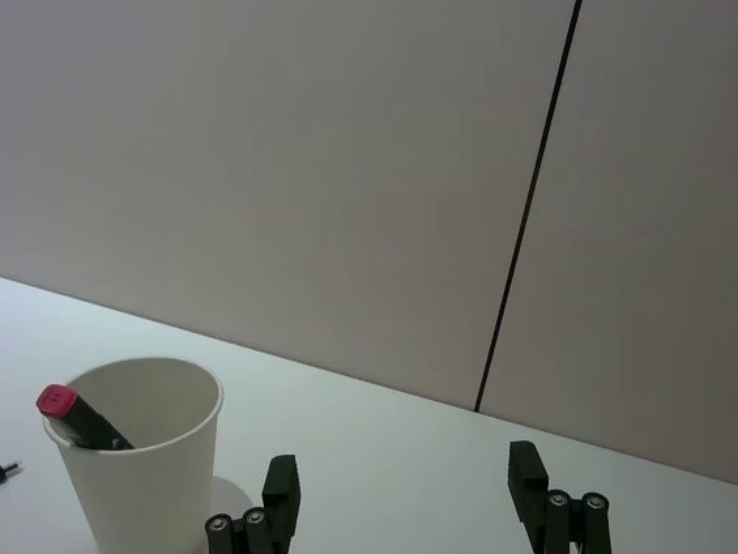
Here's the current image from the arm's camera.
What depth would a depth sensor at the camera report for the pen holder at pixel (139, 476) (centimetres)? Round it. ~31 cm.
